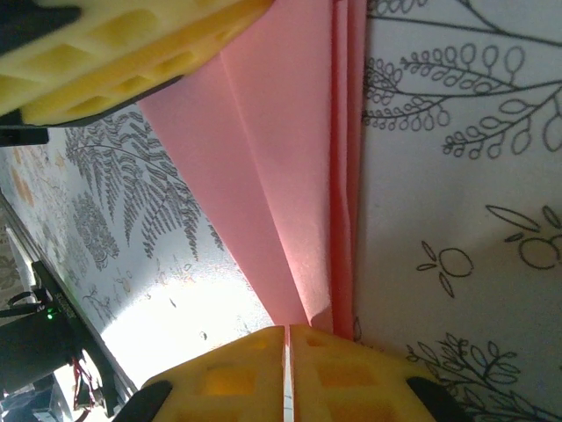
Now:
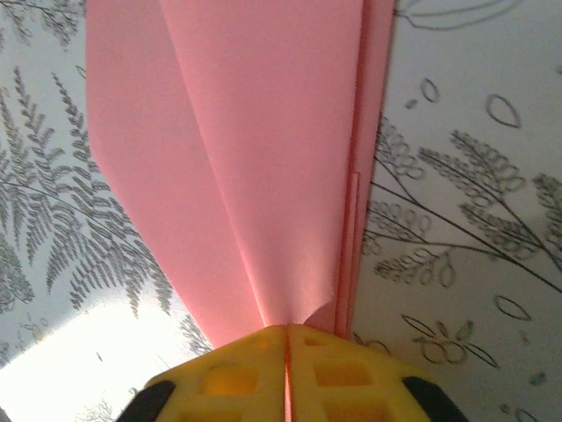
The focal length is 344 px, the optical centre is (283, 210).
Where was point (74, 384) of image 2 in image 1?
[158, 331]
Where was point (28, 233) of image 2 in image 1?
[107, 190]
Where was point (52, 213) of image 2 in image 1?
[120, 166]
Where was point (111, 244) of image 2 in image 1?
[167, 185]
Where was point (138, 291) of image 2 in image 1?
[194, 230]
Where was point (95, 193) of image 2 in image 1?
[148, 135]
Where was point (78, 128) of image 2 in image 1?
hidden
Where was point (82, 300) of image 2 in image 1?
[153, 248]
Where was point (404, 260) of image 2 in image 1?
[484, 124]
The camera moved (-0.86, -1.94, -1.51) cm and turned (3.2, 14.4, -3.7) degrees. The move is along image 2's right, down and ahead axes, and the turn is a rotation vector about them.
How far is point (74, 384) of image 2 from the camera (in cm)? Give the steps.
Match in image 1: (158, 331)
Lens distortion: small
With the camera's turn undone = (158, 331) rotated by (-3.2, -14.4, 3.7) degrees = (33, 360)
Parallax in x = 33 - 74 = -41 px
Pixels from centre = 33 - 283 = -250 px
Depth = (focal length × move right - pixels from centre × move ahead) / parallax = (344 × (-0.86) - (-250) × (-1.51)) / (-41) = (-295.84 - 377.5) / (-41) = -673.34 / (-41) = 16.4 cm
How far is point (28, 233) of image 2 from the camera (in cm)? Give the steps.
Match in image 1: (107, 190)
Lens distortion: small
With the camera's turn undone = (107, 190) rotated by (-3.2, -14.4, 3.7) degrees = (-19, 191)
Parallax in x = -19 - 28 = -47 px
Pixels from centre = -19 - 283 = -302 px
Depth = (focal length × move right - pixels from centre × move ahead) / parallax = (344 × (-0.86) - (-302) × (-1.51)) / (-47) = (-295.84 - 456.02) / (-47) = -751.86 / (-47) = 16.0 cm
